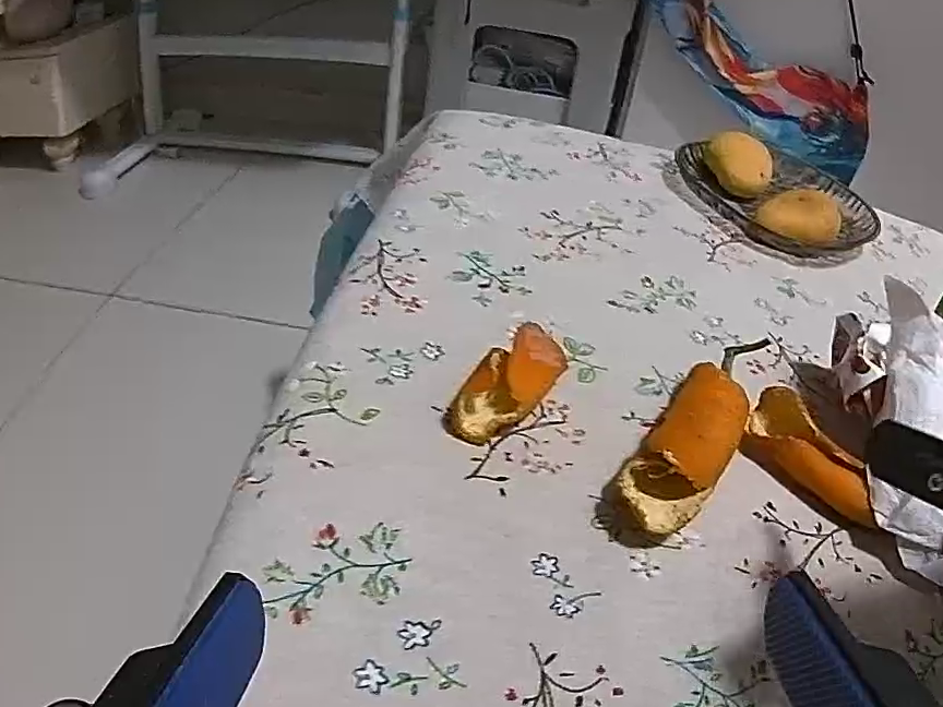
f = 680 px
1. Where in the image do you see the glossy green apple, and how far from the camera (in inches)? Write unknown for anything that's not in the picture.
unknown
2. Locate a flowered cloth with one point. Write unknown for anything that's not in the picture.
(x=473, y=671)
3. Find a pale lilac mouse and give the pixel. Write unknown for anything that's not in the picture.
unknown
